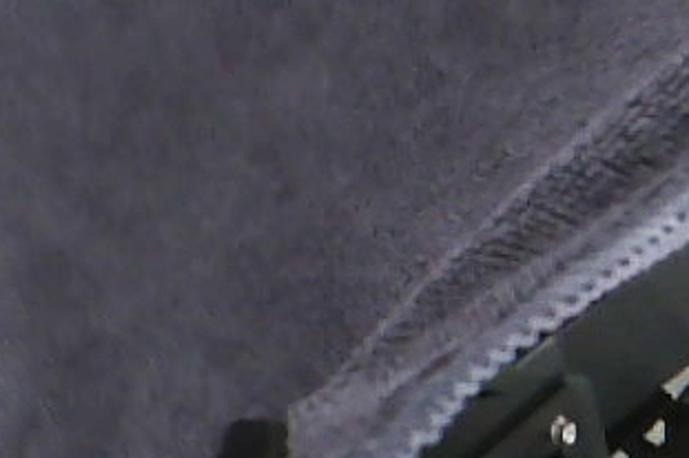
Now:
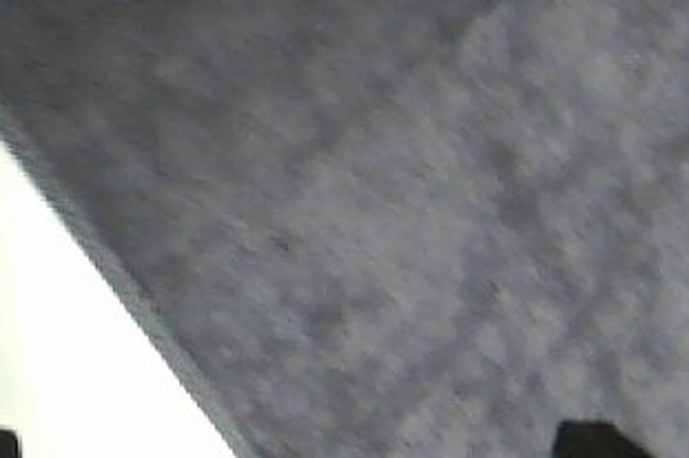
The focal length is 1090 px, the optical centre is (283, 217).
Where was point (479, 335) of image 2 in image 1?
out of view
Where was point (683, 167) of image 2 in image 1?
out of view
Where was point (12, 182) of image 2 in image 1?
out of view
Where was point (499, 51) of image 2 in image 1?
out of view
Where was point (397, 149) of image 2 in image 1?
out of view
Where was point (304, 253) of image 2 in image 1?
out of view
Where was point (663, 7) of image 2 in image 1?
out of view
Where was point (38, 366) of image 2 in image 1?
out of view
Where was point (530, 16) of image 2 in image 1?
out of view
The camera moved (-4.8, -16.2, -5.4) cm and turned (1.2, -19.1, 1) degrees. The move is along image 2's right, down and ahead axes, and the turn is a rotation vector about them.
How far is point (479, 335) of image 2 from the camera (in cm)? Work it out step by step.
Same point in image 1: out of view, so can't triangulate
Depth: about 28.4 cm
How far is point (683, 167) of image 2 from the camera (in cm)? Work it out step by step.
Same point in image 1: out of view, so can't triangulate
Depth: about 28.6 cm
